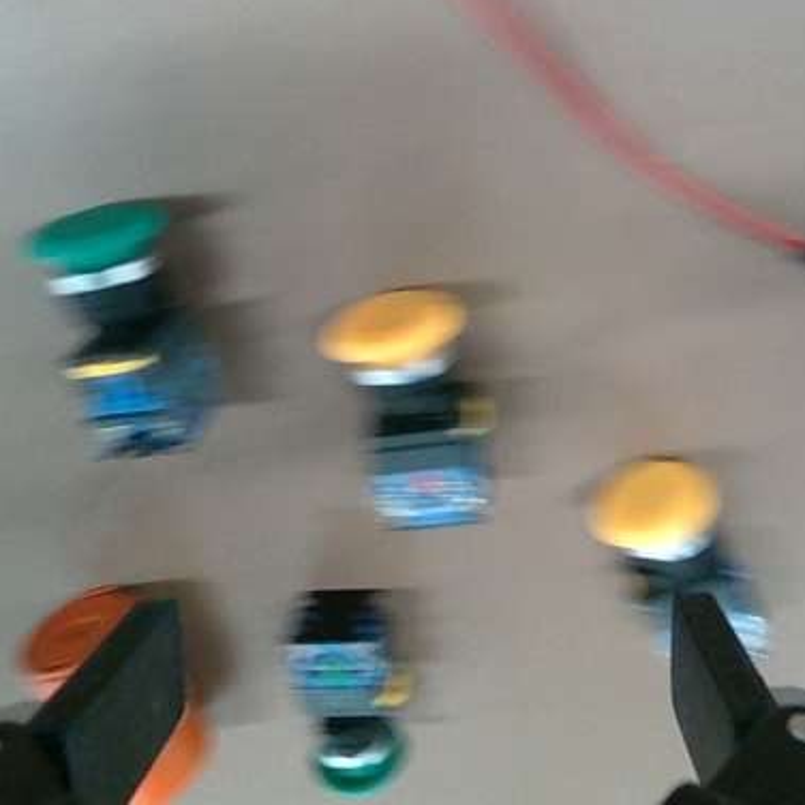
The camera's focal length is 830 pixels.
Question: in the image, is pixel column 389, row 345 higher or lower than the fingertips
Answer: higher

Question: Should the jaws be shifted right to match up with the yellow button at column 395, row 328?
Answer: no

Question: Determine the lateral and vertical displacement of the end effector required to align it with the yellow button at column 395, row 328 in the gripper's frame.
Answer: 1.8 cm left, 4.5 cm up

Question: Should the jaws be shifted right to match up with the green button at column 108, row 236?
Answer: no

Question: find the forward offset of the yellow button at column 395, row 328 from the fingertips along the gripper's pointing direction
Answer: 9.9 cm

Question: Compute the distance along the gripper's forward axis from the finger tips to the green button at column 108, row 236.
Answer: 9.2 cm

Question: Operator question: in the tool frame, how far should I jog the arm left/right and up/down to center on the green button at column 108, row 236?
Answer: 10.3 cm left, 7.4 cm up

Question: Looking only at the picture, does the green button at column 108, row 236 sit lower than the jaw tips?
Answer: no

